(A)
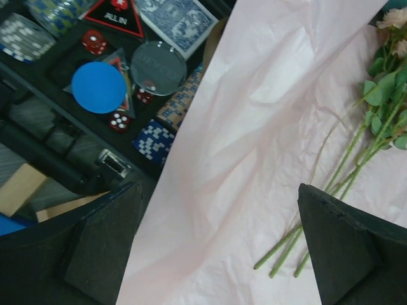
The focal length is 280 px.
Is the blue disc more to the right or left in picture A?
Left
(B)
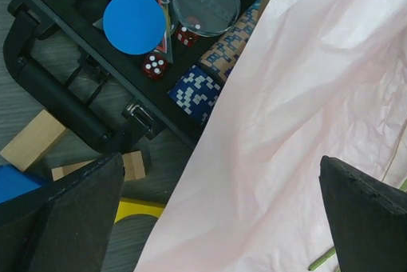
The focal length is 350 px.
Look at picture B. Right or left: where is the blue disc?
Left
